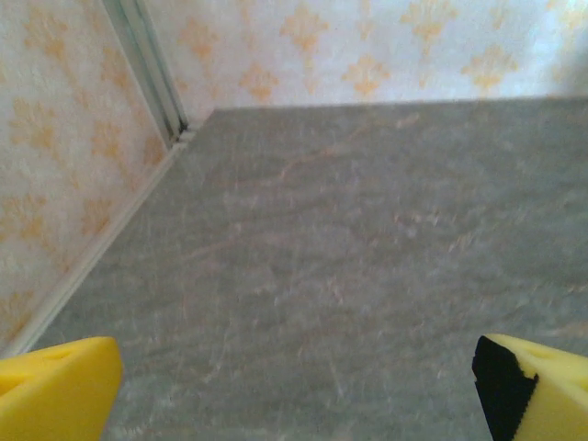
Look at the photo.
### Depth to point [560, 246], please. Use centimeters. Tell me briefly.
Looks like 27 cm.

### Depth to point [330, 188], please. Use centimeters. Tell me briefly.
Looks like 36 cm.

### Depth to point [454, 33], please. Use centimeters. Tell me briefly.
Looks like 40 cm.

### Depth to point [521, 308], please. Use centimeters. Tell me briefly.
Looks like 24 cm.

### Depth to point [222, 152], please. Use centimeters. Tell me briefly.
Looks like 45 cm.

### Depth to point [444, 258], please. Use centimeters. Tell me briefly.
Looks like 28 cm.

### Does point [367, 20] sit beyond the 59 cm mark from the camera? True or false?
false

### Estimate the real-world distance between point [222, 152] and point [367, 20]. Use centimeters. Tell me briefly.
Approximately 23 cm.

